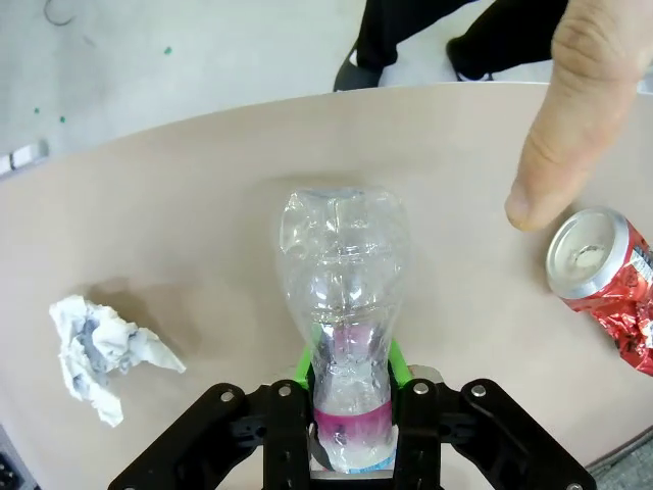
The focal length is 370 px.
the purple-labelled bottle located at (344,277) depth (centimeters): 12.1
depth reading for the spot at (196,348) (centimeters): 17.3
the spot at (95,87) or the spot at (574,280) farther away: spot at (95,87)
